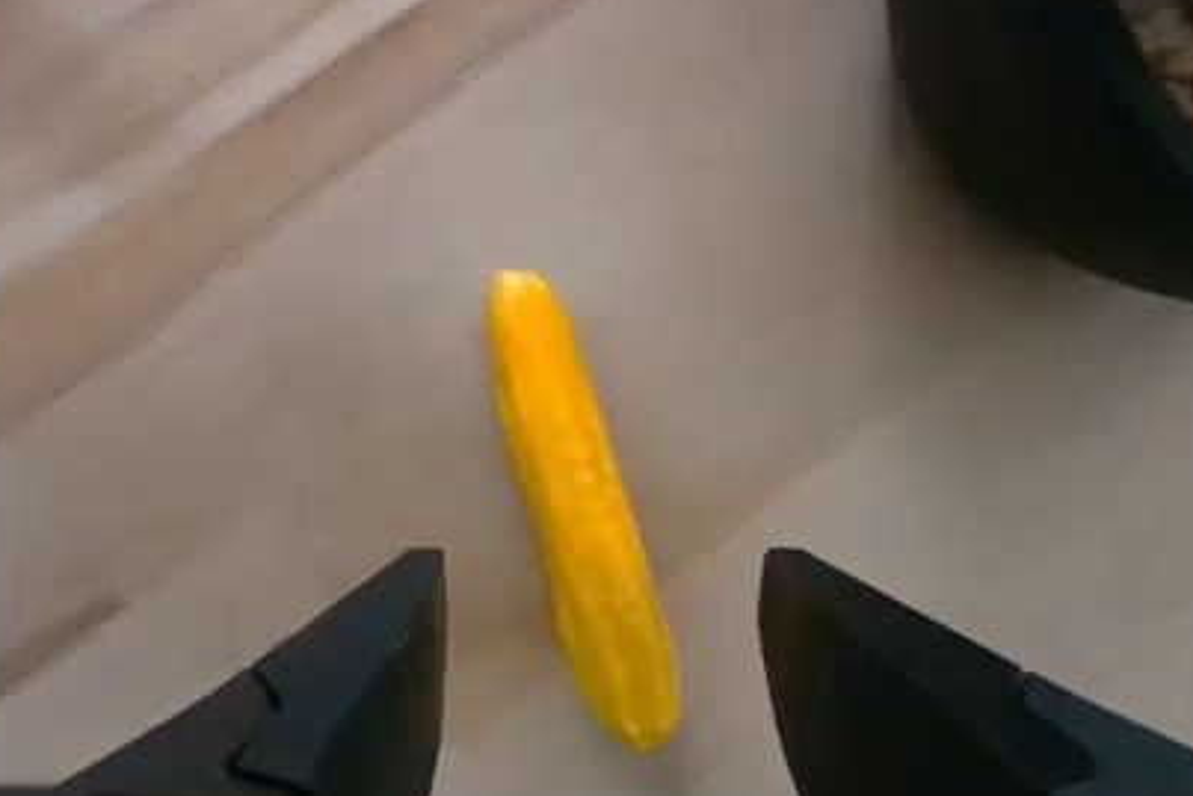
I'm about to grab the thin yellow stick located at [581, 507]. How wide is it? 1.4 centimetres.
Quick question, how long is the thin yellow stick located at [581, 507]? 6.9 centimetres.
